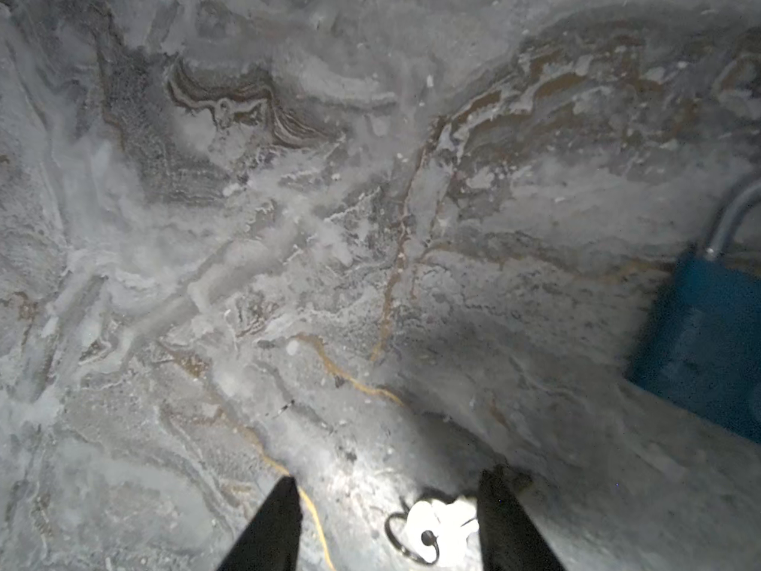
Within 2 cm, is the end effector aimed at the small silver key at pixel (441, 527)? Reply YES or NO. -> NO
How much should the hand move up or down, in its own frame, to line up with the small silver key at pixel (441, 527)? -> 3.7 cm down
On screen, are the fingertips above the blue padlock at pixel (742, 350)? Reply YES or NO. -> NO
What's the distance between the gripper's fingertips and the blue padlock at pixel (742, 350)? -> 9.1 cm
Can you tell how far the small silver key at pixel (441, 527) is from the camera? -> 12.6 cm
